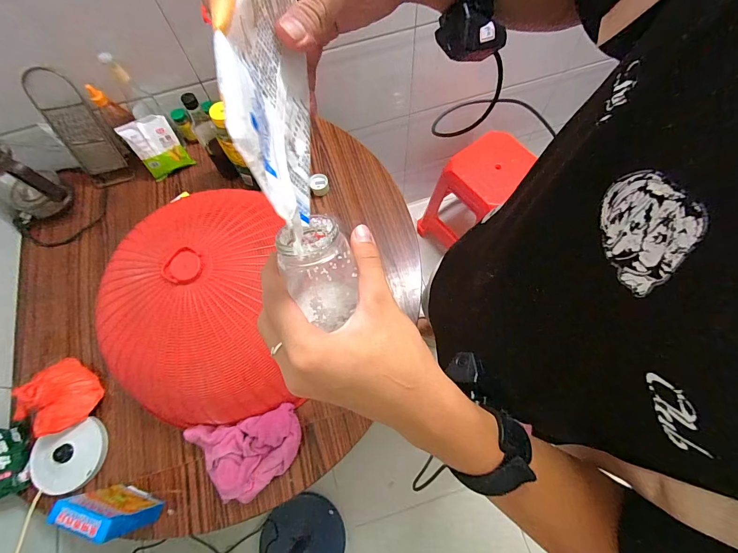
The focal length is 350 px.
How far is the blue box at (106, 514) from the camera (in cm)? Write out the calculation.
Endpoints: (57, 526), (160, 500)
True size: about 19.8 cm
Size in pixels = sqrt((160 - 57)^2 + (526 - 500)^2) = 106 px
Depth = focal length * true size / size in pixels = 350 * 19.8 / 106 = 65.4 cm
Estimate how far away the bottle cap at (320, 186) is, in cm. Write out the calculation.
Endpoints: (319, 173), (319, 197)
True size: about 6.7 cm
Size in pixels = 197 - 173 = 24 px
Depth = focal length * true size / size in pixels = 350 * 6.7 / 24 = 97.7 cm
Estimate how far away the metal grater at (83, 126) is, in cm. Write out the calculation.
Endpoints: (31, 66), (122, 181)
True size: about 39.9 cm
Size in pixels = sqrt((122 - 31)^2 + (181 - 66)^2) = 147 px
Depth = focal length * true size / size in pixels = 350 * 39.9 / 147 = 95.0 cm
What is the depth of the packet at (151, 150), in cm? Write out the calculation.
Endpoints: (136, 119), (173, 172)
True size: about 18.4 cm
Size in pixels = sqrt((173 - 136)^2 + (172 - 119)^2) = 65 px
Depth = focal length * true size / size in pixels = 350 * 18.4 / 65 = 99.1 cm
